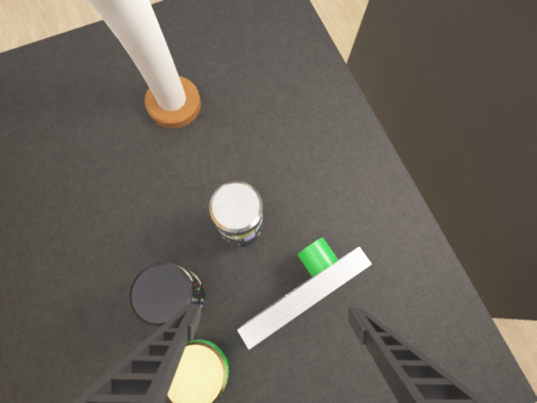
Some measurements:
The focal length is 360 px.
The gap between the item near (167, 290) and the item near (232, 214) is 7cm.
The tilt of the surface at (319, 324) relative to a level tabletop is 0°.
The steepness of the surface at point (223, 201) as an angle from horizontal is 0°.
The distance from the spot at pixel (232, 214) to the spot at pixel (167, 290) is 12cm.
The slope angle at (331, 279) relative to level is 0°.
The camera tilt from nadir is 16°.
